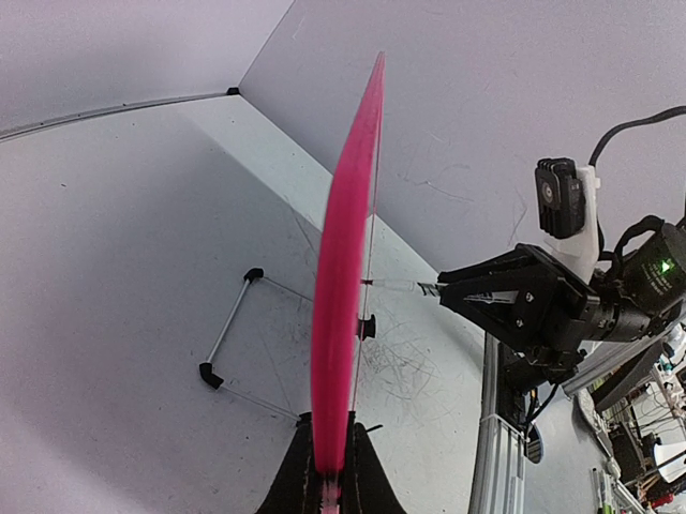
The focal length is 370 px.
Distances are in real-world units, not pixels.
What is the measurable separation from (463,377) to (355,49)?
0.621m

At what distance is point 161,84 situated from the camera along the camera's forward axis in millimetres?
524

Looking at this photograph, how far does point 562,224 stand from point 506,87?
0.470 meters

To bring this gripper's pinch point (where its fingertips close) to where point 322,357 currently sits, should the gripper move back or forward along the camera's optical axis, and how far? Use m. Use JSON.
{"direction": "back", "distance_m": 0.038}

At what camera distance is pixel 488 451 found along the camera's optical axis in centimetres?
44.0

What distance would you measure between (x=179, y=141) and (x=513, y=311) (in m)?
0.478

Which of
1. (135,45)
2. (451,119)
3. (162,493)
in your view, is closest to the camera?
(162,493)

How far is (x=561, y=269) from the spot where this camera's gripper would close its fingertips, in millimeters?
222

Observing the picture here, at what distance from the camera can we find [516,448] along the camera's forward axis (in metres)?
0.469

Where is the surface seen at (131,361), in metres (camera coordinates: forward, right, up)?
(0.261, -0.168, -0.092)

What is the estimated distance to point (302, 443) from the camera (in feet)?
0.256

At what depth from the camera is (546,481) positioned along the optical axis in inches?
18.67

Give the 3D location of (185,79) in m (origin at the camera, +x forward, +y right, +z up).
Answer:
(0.574, -0.267, 0.308)

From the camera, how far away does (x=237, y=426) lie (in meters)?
0.283

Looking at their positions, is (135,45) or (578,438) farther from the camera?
(578,438)

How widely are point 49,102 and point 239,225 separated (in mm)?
314

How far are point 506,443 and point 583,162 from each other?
0.510 meters

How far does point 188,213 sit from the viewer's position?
41.1cm

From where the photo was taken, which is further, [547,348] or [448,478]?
[448,478]

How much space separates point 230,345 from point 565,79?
67.5 centimetres

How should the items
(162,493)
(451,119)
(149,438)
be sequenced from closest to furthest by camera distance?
(162,493), (149,438), (451,119)

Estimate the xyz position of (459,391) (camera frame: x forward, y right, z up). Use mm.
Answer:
(504, 190, -213)

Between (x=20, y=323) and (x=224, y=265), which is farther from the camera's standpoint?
(x=224, y=265)

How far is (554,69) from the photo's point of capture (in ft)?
1.695

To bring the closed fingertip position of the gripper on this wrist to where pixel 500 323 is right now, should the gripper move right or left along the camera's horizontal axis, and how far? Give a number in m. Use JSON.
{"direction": "right", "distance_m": 0.121}

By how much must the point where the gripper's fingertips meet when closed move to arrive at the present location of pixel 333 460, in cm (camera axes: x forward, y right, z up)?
(-2.7, 0.0, 0.8)

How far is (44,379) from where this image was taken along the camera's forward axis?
202 mm
